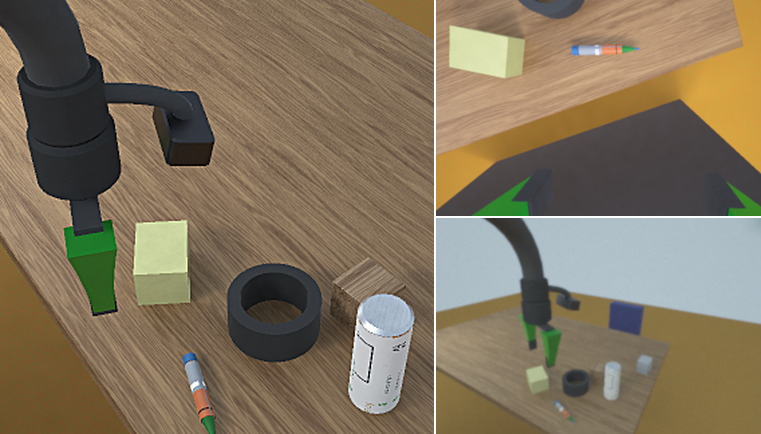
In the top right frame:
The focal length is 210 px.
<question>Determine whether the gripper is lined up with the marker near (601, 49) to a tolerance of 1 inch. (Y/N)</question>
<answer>N</answer>
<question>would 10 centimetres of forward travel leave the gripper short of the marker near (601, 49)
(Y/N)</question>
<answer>Y</answer>
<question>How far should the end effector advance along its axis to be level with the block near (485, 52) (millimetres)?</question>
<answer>219 millimetres</answer>
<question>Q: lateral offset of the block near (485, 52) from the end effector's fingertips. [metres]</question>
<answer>0.218 metres to the left</answer>
